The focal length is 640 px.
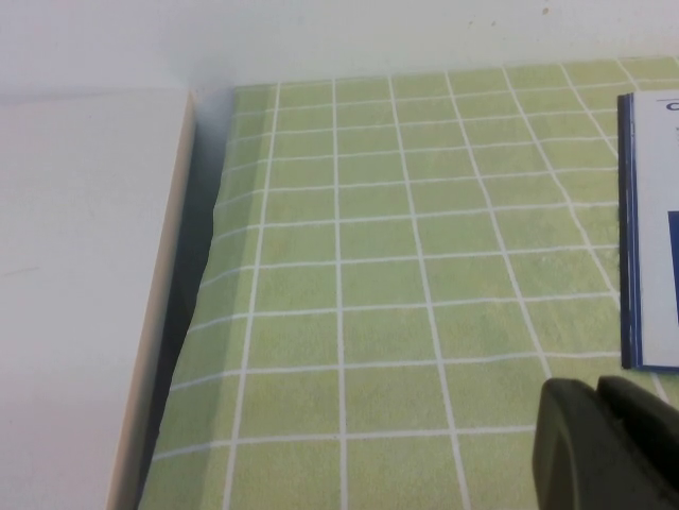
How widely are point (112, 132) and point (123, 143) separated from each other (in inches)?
0.94

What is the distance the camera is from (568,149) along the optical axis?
47.2 cm

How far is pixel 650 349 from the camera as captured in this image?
324mm

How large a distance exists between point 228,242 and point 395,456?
0.619 feet

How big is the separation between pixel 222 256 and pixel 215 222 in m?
0.042

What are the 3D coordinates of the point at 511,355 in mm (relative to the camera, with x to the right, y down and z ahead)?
(90, 47, 327)

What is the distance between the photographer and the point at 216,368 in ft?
1.094

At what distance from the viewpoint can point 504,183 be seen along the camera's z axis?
1.456ft

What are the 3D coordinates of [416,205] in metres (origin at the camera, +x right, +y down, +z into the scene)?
(0.054, -0.039, 0.429)

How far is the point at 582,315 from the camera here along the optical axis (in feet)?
1.134

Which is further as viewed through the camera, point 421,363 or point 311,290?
point 311,290

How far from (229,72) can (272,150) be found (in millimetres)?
128

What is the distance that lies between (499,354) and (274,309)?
0.125 metres

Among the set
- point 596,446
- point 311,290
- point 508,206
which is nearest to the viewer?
point 596,446

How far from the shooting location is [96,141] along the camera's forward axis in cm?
52.6

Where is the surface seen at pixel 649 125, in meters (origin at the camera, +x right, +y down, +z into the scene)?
(0.236, -0.104, 0.486)

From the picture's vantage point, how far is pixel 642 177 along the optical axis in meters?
0.438

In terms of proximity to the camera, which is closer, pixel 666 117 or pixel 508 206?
pixel 508 206

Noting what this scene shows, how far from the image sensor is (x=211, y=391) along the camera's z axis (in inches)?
12.66

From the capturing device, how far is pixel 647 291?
355 mm

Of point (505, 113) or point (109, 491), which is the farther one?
point (505, 113)

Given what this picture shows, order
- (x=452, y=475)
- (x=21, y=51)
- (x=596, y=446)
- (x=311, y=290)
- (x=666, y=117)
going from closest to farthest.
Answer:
1. (x=596, y=446)
2. (x=452, y=475)
3. (x=311, y=290)
4. (x=666, y=117)
5. (x=21, y=51)

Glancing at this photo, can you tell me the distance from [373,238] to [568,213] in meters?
0.126
